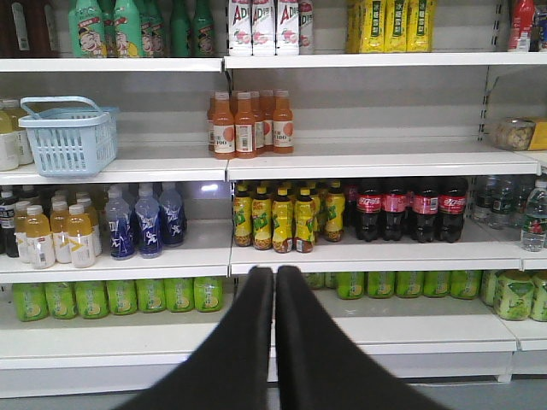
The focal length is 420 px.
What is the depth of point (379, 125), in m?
1.489
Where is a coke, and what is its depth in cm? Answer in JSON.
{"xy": [453, 200], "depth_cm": 132.8}
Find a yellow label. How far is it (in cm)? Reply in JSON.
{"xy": [394, 23], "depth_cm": 114.8}
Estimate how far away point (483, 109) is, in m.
1.476
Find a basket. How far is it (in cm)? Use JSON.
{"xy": [73, 140], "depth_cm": 106.5}
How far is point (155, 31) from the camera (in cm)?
123.6
